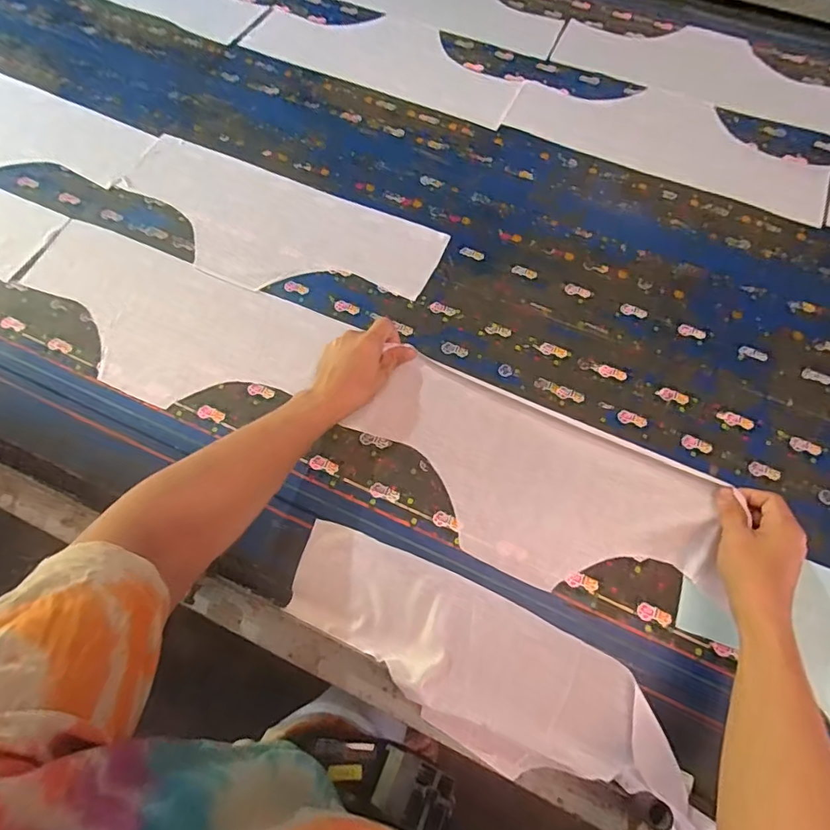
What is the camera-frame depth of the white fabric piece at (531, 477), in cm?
53.8
